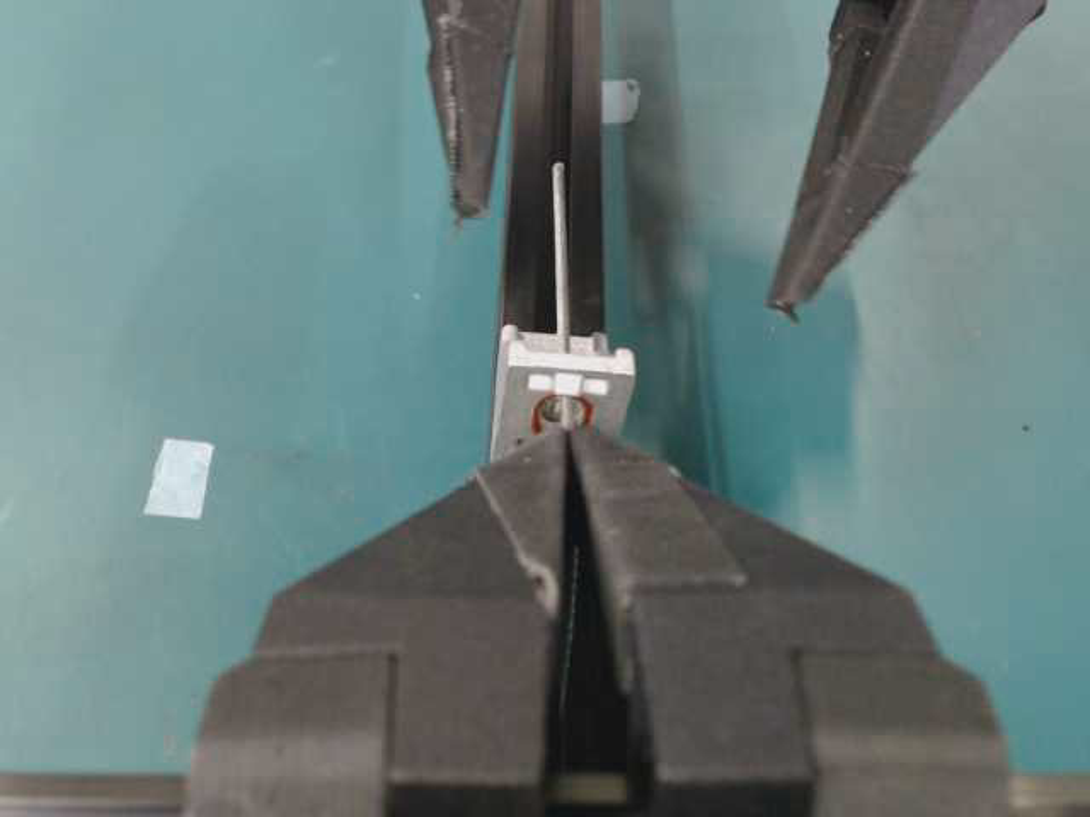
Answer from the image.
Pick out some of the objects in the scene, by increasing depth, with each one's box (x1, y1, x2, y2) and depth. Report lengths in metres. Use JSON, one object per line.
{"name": "silver metal bracket", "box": [490, 325, 635, 460], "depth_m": 0.165}
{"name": "white tape piece", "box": [145, 439, 215, 519], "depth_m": 0.221}
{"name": "white tape piece", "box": [601, 78, 640, 126], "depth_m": 0.303}

